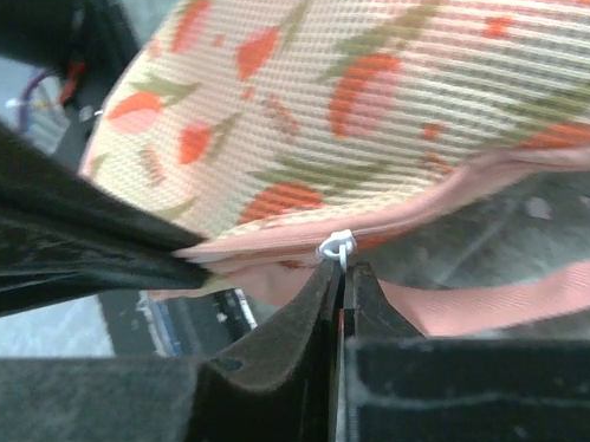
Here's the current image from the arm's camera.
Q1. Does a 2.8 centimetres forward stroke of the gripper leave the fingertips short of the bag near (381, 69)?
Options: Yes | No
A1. Yes

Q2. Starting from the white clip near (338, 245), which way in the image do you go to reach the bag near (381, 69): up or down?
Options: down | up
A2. up

